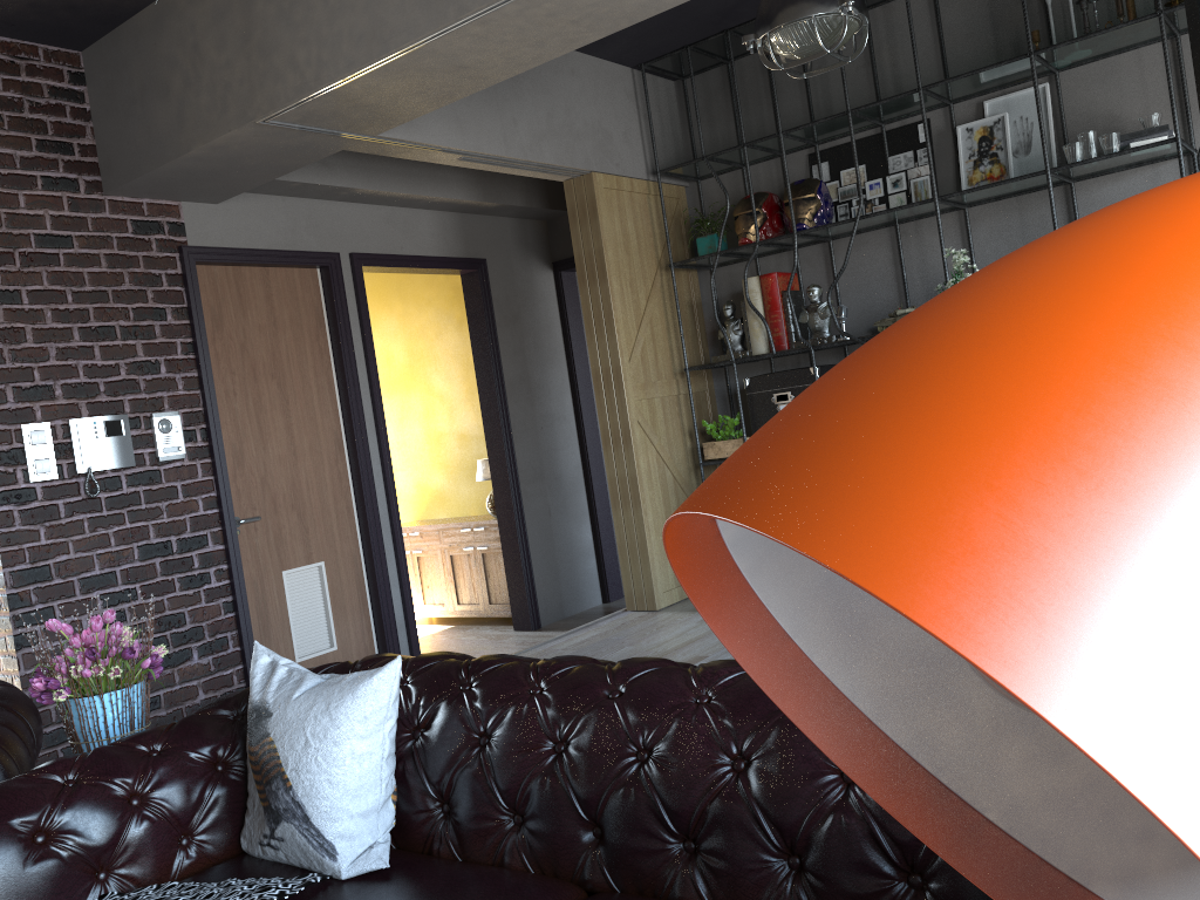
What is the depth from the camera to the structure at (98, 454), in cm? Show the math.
Edges: (85, 417), (95, 495)
Real size across the line of sight ≈ 37.0 cm
Size in pixels = √((95 - 85)² + (495 - 417)²) = 79 px
Focal length ≈ 1040 px
Depth = focal length × real size / size in pixels = 1040 × 37.0 / 79 = 487.1 cm
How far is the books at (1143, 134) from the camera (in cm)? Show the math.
Edges: (1120, 142), (1172, 131)
Real size across the line of sight ≈ 25.6 cm
Size in pixels = √((1172 - 1120)² + (142 - 131)²) = 53 px
Depth = focal length × real size / size in pixels = 1040 × 25.6 / 53 = 502.3 cm
